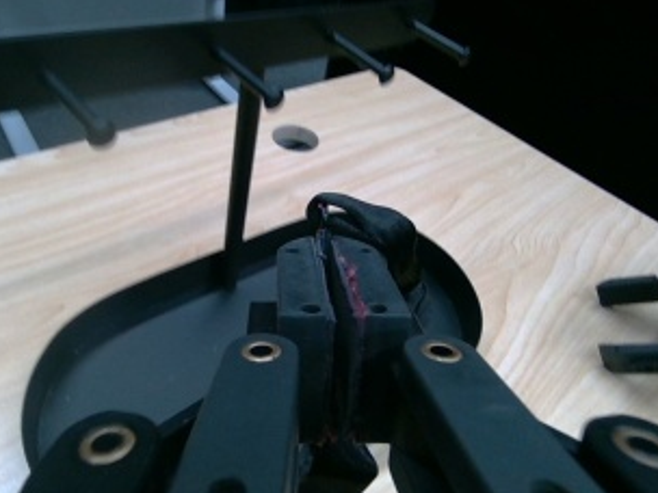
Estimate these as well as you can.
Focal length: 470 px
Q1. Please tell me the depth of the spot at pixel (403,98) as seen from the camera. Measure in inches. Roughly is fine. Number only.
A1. 24

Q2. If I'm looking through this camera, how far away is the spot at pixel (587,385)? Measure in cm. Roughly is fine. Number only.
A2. 35

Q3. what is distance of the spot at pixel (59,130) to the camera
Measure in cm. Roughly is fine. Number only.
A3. 139

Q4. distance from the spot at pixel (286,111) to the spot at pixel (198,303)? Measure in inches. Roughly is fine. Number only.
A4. 11

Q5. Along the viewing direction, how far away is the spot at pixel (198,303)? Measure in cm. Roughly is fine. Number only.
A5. 32

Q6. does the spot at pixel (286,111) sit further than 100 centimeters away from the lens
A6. No

